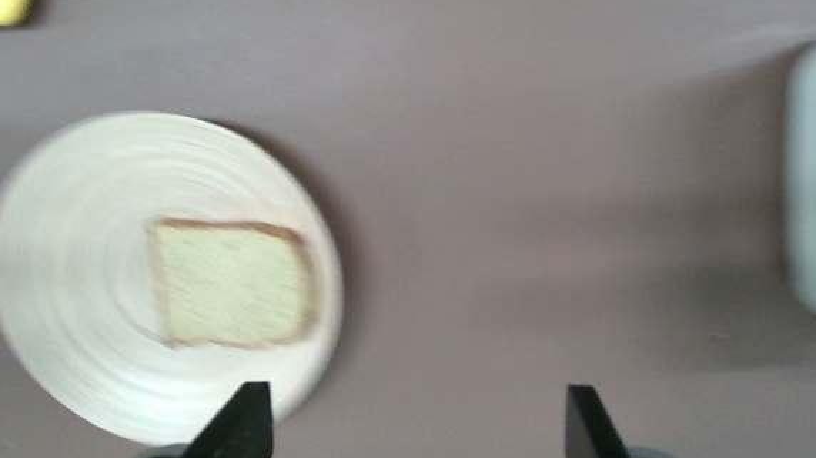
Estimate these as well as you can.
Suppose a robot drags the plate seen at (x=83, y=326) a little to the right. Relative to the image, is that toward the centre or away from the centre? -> toward the centre
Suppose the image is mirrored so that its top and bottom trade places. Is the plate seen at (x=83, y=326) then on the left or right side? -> left
